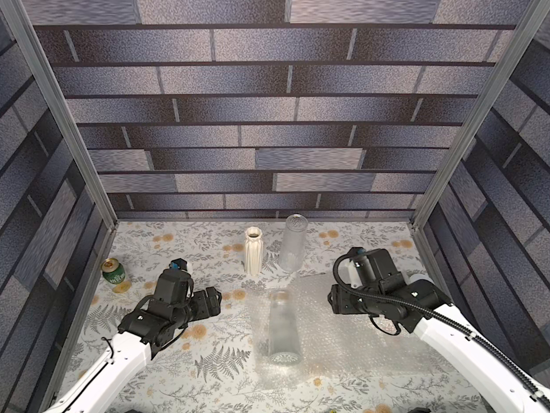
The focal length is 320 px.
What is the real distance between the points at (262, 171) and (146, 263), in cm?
51.5
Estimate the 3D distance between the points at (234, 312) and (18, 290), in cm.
56.2
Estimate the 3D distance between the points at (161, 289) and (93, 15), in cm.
67.5
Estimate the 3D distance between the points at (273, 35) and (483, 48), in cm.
53.8
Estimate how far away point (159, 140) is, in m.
1.02
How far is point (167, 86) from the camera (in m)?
0.89
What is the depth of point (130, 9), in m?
0.75
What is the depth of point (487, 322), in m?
0.91
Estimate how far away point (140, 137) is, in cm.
100.6
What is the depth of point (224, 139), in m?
1.02
